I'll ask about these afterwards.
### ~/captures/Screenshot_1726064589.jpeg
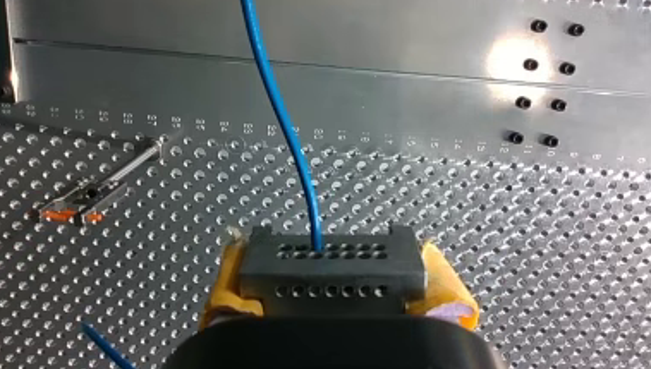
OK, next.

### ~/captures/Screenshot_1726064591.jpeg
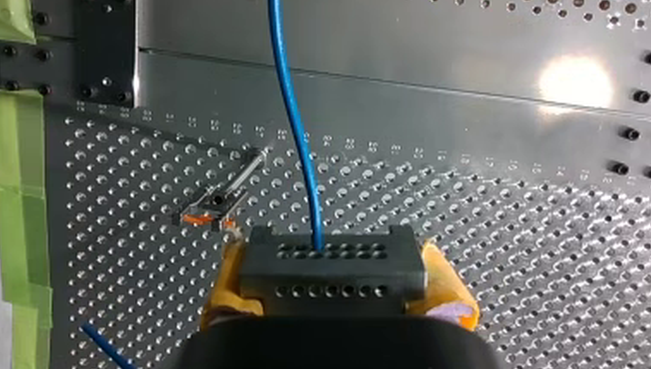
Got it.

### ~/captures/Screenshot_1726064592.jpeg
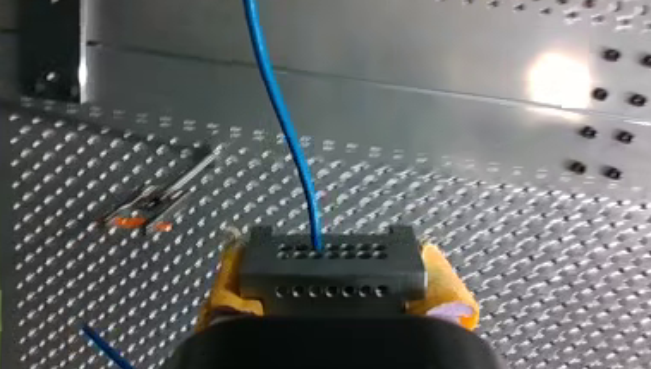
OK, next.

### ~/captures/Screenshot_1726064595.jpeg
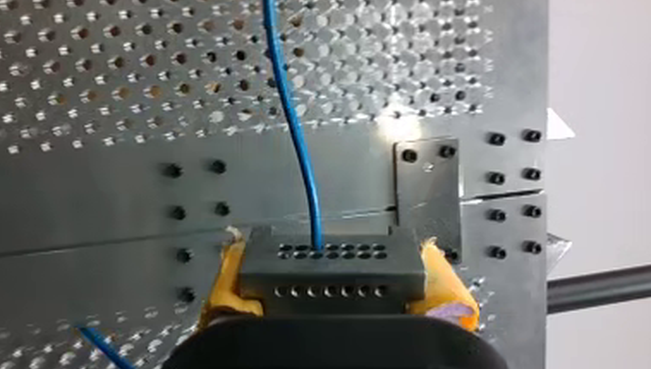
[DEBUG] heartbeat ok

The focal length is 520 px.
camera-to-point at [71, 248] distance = 14.0 inches
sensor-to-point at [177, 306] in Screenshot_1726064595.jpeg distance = 14.7 inches
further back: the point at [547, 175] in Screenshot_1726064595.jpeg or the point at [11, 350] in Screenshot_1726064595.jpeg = the point at [547, 175] in Screenshot_1726064595.jpeg
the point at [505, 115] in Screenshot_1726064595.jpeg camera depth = 15.7 inches
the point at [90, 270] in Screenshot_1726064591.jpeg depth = 19.8 inches
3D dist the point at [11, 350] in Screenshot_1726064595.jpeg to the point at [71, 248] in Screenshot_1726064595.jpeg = 3.3 inches
